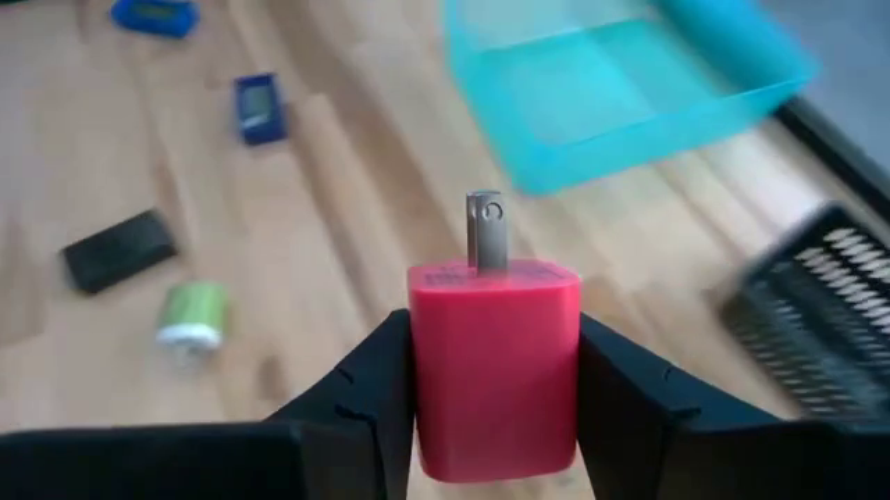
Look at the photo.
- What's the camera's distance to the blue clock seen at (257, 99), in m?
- ~0.366 metres.
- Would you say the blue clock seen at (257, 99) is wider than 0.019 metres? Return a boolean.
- True
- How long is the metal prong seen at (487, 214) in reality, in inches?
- ~0.6 inches.
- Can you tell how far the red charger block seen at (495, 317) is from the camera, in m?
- ~0.082 metres.
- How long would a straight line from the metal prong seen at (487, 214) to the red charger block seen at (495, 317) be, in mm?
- ~22 millimetres.
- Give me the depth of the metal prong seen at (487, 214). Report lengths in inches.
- ~3.6 inches.
